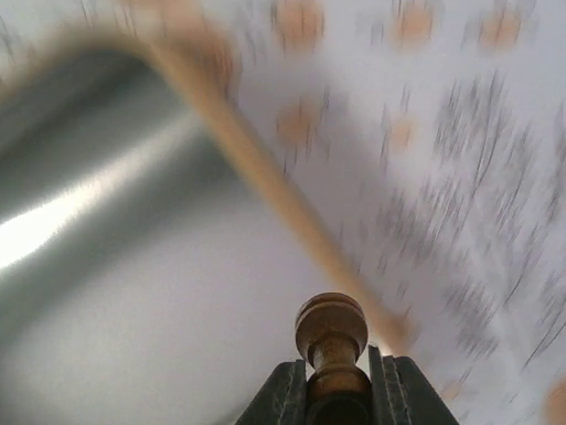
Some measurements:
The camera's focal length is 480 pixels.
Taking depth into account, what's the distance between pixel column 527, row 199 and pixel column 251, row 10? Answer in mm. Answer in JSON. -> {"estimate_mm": 139}
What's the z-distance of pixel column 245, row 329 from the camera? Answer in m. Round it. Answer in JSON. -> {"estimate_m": 0.21}
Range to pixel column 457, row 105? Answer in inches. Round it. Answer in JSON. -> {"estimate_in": 7}
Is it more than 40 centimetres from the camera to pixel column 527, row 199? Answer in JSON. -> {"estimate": false}
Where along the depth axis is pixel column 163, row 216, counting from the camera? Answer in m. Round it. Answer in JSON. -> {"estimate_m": 0.19}
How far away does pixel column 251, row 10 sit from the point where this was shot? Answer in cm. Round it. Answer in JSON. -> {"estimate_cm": 17}
